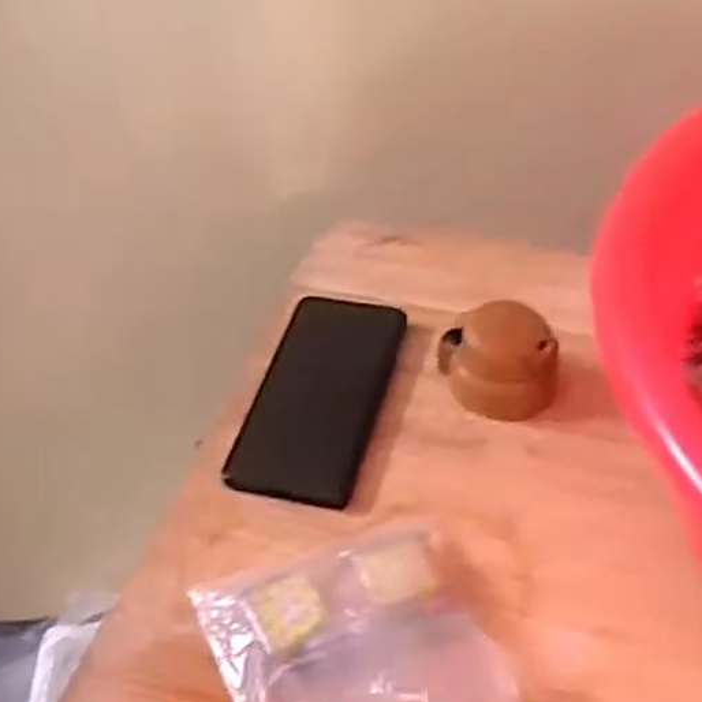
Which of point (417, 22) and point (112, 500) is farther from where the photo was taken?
point (112, 500)

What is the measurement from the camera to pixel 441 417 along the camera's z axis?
579 millimetres

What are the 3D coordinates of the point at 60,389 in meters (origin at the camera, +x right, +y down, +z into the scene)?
(-0.290, 0.039, 0.939)

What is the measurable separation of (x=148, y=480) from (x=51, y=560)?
133 mm

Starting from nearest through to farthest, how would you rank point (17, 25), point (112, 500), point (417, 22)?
point (417, 22) → point (17, 25) → point (112, 500)

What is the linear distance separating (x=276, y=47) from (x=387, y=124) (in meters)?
0.112

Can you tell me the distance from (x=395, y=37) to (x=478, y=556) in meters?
0.466

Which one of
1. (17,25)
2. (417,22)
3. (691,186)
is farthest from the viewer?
(17,25)

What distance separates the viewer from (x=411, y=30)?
0.788 metres

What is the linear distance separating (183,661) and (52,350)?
0.529 m

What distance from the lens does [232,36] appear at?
31.69 inches

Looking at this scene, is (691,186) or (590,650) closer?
(590,650)

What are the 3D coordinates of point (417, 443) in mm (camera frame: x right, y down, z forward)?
(39, 55, 566)

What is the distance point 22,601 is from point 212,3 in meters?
0.606

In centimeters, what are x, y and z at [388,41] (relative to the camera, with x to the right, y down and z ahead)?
(3.0, -25.1, 78.9)

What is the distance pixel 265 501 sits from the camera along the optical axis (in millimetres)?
538

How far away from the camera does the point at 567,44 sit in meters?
0.793

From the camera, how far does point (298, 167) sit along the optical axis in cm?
84.6

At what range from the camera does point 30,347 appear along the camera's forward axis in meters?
0.924

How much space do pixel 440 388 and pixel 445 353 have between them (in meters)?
0.022

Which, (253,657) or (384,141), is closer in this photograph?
(253,657)

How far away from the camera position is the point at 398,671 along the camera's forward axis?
43.0 cm

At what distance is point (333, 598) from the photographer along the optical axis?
1.540ft
